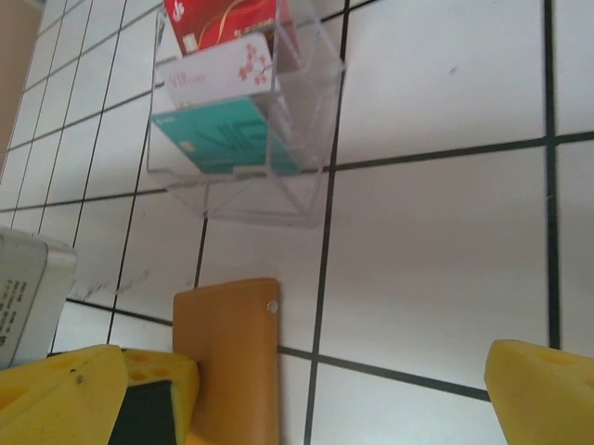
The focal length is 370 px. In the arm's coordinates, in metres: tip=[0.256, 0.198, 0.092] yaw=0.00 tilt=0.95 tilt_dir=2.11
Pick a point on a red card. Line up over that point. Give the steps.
Red card: at (223, 19)
Spot straight below the gripper: (416, 352)
Error right in the picture ≈ -0.064 m
Error up in the picture ≈ 0.171 m
Picture right, in the arm's axes = (cos(yaw), sin(yaw)) = (cos(0.00), sin(0.00)) = (1.000, 0.000)
Picture up, in the arm's axes = (-sin(yaw), cos(yaw)) = (0.000, 1.000)
Move = error right * picture right + error up * picture up = -0.064 * (1.000, 0.000) + 0.171 * (0.000, 1.000) = (-0.064, 0.171) m
Target = tip + move = (0.256, 0.198) + (-0.064, 0.171) = (0.192, 0.369) m
Length of the move = sqrt((-0.064)^2 + 0.171^2) = 0.183 m
Lined up before the move (within 0.02 m)? 0.183 >= 0.02, so no
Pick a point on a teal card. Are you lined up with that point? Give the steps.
Teal card: at (223, 139)
Spot straight below the gripper: (416, 352)
Error right in the picture ≈ -0.084 m
Error up in the picture ≈ 0.115 m
Picture right, in the arm's axes = (cos(yaw), sin(yaw)) = (cos(0.00), sin(0.00)) = (1.000, 0.000)
Picture up, in the arm's axes = (-sin(yaw), cos(yaw)) = (0.000, 1.000)
Move = error right * picture right + error up * picture up = -0.084 * (1.000, 0.000) + 0.115 * (0.000, 1.000) = (-0.084, 0.115) m
Target = tip + move = (0.256, 0.198) + (-0.084, 0.115) = (0.172, 0.313) m
Length of the move = sqrt((-0.084)^2 + 0.115^2) = 0.142 m
Lined up (within 0.02 m)? 0.142 >= 0.02, so no
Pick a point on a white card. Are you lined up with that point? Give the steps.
White card: at (218, 69)
Spot straight below the gripper: (416, 352)
Error right in the picture ≈ -0.071 m
Error up in the picture ≈ 0.145 m
Picture right, in the arm's axes = (cos(yaw), sin(yaw)) = (cos(0.00), sin(0.00)) = (1.000, 0.000)
Picture up, in the arm's axes = (-sin(yaw), cos(yaw)) = (0.000, 1.000)
Move = error right * picture right + error up * picture up = -0.071 * (1.000, 0.000) + 0.145 * (0.000, 1.000) = (-0.071, 0.145) m
Target = tip + move = (0.256, 0.198) + (-0.071, 0.145) = (0.185, 0.343) m
Length of the move = sqrt((-0.071)^2 + 0.145^2) = 0.161 m
Lined up (within 0.02 m)? 0.161 >= 0.02, so no
